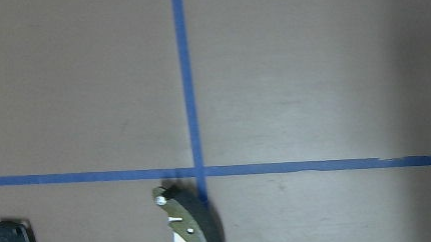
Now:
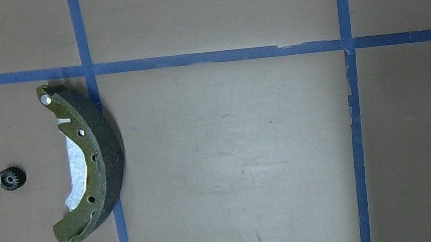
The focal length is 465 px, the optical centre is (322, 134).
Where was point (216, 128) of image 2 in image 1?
[313, 230]
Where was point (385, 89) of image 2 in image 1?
out of view
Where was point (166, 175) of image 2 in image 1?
out of view
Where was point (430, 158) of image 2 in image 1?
out of view
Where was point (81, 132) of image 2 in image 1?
[190, 230]
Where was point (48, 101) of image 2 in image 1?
[162, 202]
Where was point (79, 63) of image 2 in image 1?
[192, 165]
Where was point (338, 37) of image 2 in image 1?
out of view
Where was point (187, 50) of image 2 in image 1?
[293, 158]
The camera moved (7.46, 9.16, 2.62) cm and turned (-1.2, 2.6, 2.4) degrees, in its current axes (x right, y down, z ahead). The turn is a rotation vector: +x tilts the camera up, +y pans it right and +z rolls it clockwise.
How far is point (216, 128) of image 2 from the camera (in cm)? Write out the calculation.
Match in image 1: (313, 230)
Lens distortion: small
With the camera's turn undone = (313, 230) rotated by (1.2, -2.6, -2.4) degrees = (296, 221)
Parallax in y = 221 - 128 = 93 px
Pixels from centre = 221 - 134 = 87 px
Depth = (focal length × move down - pixels from centre × move ahead) / parallax = (465 × 9.16 - 87 × 2.62) / 93 = (4259.4 - 227.94) / 93 = 4031.46 / 93 = 43.3 cm
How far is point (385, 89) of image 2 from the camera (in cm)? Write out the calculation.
Match in image 1: out of view, so can't triangulate
Depth ≈ 42.3 cm
